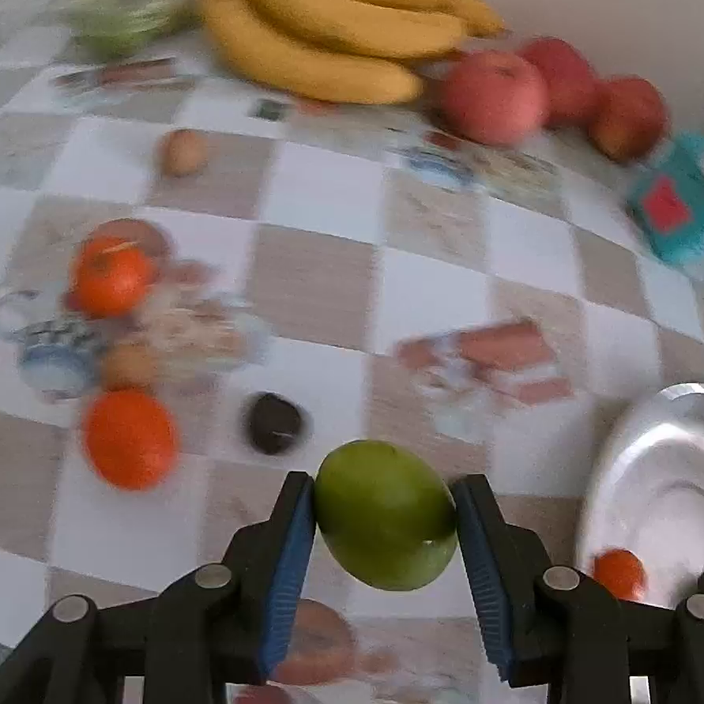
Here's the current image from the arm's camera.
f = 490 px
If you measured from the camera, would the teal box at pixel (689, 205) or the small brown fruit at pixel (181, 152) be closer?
The small brown fruit.

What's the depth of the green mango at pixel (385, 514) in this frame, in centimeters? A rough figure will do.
Approximately 11 centimeters.

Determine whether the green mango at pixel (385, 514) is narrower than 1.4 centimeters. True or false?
False.

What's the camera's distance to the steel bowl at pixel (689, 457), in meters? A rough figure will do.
Approximately 0.27 meters.

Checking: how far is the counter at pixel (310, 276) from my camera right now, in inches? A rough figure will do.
Approximately 10 inches.

